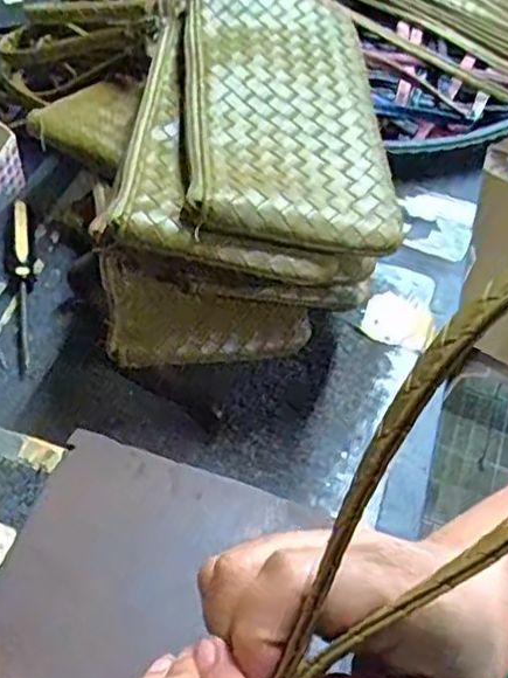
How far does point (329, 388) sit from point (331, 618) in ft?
0.857

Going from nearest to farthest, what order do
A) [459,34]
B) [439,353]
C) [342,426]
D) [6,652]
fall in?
[439,353], [6,652], [342,426], [459,34]

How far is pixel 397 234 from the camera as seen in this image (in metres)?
0.359

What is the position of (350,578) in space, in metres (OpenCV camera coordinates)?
(0.026, 0.064, 0.193)

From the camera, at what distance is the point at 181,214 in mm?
341

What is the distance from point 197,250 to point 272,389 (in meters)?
0.129

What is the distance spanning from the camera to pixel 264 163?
1.198 ft

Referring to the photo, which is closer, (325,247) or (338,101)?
(325,247)

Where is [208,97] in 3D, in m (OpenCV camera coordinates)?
(-0.025, -0.129, 0.385)

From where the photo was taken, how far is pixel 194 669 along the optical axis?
0.636ft

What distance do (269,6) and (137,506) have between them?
1.006 feet

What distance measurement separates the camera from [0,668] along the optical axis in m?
0.282

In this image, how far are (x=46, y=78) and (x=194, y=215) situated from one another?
33.7 cm

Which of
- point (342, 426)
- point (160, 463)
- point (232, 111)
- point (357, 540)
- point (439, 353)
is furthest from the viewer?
point (342, 426)

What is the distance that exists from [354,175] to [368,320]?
0.134 metres

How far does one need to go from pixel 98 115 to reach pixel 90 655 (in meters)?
0.332

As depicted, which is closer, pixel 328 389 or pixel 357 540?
pixel 357 540

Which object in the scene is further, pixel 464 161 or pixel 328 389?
pixel 464 161

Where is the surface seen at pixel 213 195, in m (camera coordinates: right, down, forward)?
(-0.019, -0.066, 0.331)

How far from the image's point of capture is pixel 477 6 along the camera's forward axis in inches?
26.70

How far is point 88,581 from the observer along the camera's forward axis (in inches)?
12.09

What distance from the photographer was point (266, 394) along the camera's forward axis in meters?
0.437

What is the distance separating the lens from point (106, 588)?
1.007 feet
